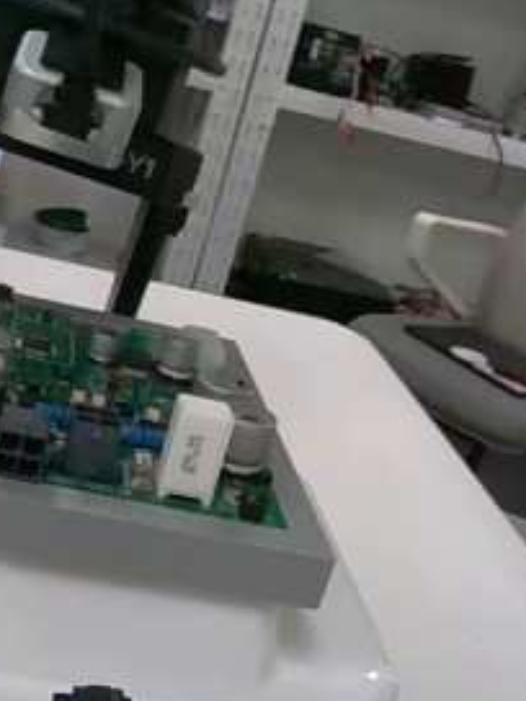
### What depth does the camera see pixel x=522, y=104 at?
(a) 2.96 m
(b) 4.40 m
(a)

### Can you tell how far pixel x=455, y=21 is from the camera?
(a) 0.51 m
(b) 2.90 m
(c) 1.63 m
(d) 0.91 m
(b)

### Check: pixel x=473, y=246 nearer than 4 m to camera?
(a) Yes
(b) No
(a)

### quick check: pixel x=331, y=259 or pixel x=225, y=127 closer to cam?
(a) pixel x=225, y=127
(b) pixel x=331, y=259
(a)

